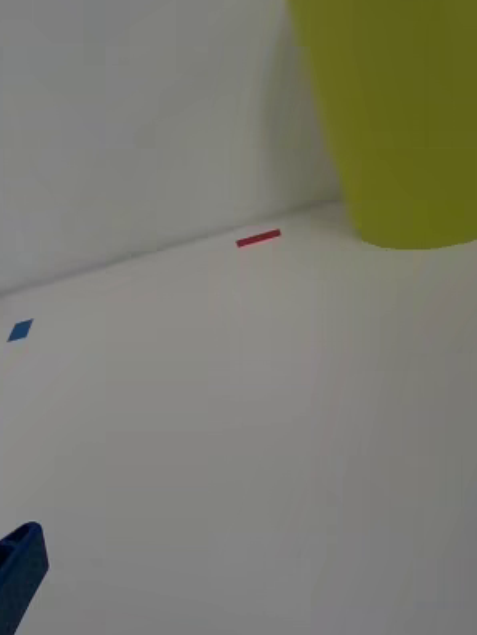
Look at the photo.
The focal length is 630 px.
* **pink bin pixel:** Not visible
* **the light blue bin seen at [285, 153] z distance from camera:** No light blue bin visible
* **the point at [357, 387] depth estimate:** 39 centimeters
